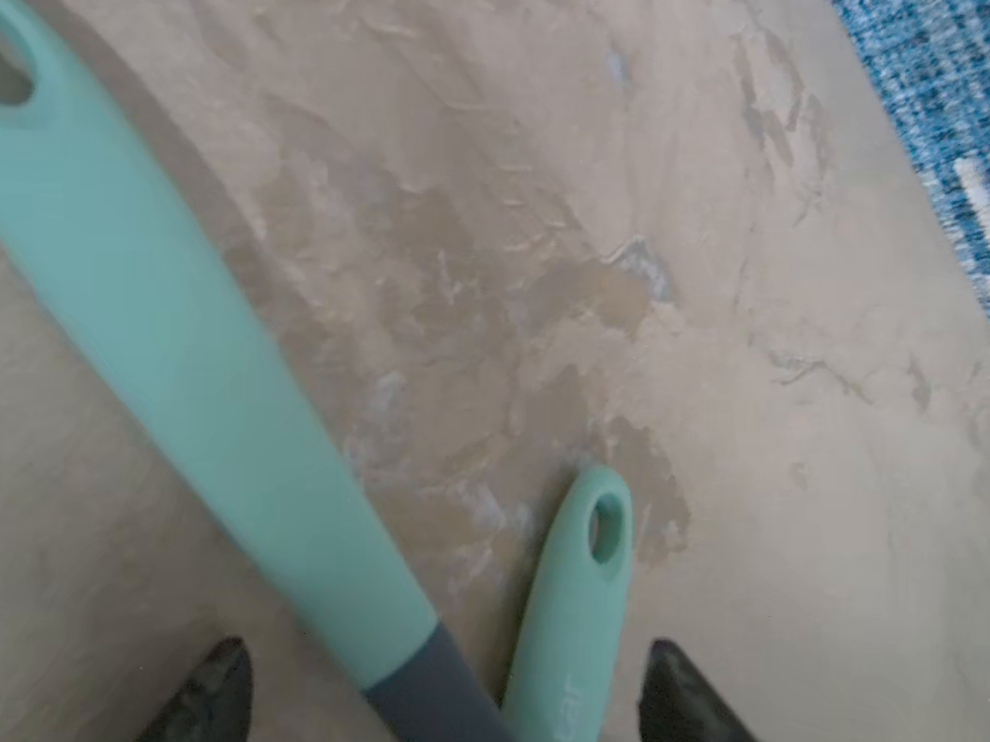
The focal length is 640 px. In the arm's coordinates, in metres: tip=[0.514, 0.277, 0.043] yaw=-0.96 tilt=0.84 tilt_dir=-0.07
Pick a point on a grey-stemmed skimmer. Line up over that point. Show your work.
Grey-stemmed skimmer: pixel (159, 315)
Spot straight below the gripper: (450, 691)
Offset right in the image ≈ -0.043 m
Offset up in the image ≈ 0.051 m
Image right, in the arm's axes = (cos(yaw), sin(yaw)) = (cos(-0.96), sin(-0.96)) = (0.574, -0.819)
Image up, in the arm's axes = (-sin(yaw), cos(yaw)) = (0.819, 0.574)
Move = offset right * image right + offset up * image up = -0.043 * (0.574, -0.819) + 0.051 * (0.819, 0.574) = (0.017, 0.064) m
Goal = tip + move = (0.514, 0.277) + (0.017, 0.064) = (0.531, 0.341) m
Distance to move = sqrt(0.017^2 + 0.064^2) = 0.066 m
Already lined up (within 0.02 m)? 0.066 >= 0.02, so no
